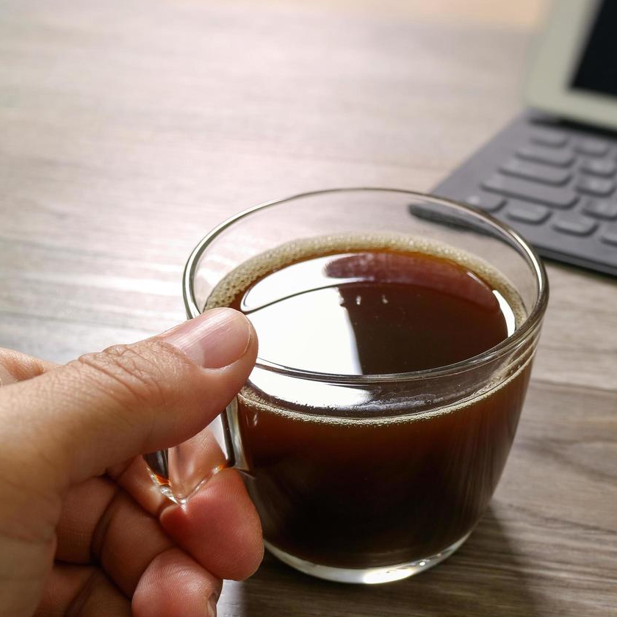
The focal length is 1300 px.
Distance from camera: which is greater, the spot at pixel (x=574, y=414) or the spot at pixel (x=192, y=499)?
The spot at pixel (x=574, y=414)
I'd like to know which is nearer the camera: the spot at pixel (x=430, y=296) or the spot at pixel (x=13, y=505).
The spot at pixel (x=13, y=505)
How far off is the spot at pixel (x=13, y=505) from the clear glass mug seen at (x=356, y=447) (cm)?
7.4 cm
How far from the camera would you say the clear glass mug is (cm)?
29.1 cm
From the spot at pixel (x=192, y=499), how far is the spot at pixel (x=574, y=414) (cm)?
11.9 cm
